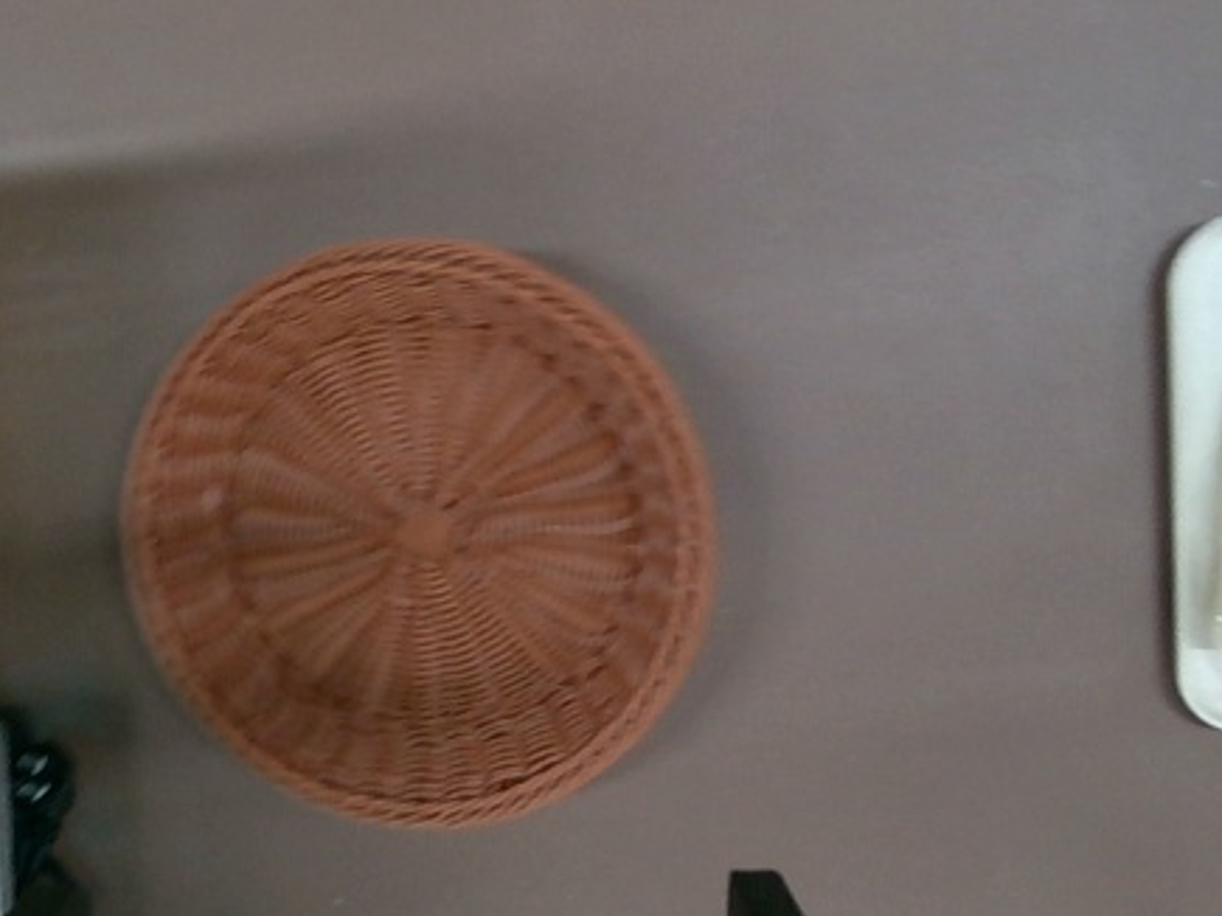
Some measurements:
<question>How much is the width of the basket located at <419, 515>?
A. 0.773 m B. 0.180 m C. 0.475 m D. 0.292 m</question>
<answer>D</answer>
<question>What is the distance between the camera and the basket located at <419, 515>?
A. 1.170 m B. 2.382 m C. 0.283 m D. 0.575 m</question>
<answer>D</answer>
